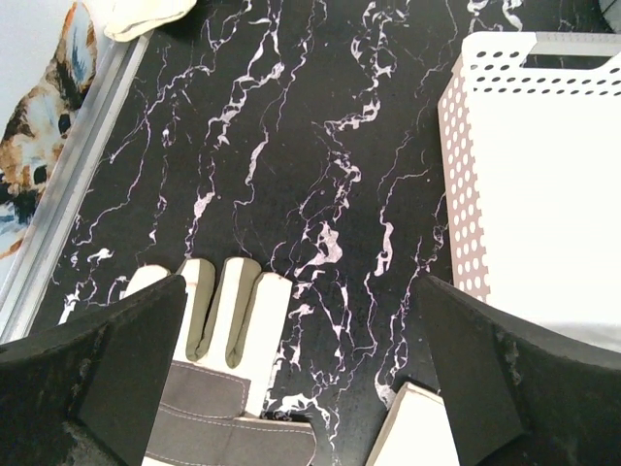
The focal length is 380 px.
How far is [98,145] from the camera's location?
37.7 cm

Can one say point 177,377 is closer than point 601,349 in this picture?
No

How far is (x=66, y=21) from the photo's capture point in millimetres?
374

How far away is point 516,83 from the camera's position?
0.364 metres

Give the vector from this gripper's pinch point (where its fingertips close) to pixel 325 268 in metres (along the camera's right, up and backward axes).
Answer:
(0.021, -0.011, -0.201)

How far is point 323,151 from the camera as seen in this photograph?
0.377m

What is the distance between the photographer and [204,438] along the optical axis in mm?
306

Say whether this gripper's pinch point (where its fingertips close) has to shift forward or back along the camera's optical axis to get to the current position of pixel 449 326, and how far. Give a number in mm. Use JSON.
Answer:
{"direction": "back", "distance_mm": 31}

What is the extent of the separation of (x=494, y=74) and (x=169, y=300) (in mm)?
359

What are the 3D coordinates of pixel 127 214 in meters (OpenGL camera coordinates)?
(-0.165, 0.021, -0.356)

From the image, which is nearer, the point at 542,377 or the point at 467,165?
the point at 542,377

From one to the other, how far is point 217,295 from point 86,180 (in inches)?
6.92

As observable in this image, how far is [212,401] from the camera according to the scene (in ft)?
1.037

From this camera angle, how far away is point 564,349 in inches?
2.98

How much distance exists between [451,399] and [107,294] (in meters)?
0.314

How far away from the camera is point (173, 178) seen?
36.6 centimetres

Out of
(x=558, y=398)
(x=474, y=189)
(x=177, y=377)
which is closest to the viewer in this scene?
(x=558, y=398)

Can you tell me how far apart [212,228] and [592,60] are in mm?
416

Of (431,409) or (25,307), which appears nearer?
(431,409)

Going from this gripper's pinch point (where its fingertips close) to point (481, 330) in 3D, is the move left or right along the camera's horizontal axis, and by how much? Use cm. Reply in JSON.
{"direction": "right", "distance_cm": 4.7}

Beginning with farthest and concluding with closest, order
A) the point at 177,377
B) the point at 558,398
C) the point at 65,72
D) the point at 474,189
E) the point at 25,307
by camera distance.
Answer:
the point at 65,72 > the point at 25,307 > the point at 177,377 > the point at 474,189 > the point at 558,398

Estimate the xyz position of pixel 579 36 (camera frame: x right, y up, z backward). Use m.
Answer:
(0.235, 0.170, -0.320)

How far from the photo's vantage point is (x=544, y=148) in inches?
15.06

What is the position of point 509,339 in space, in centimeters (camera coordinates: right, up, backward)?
(4.6, -2.3, -8.4)

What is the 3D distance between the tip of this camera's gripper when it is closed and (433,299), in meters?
0.049

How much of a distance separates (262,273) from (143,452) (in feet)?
0.769

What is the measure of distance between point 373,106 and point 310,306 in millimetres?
213
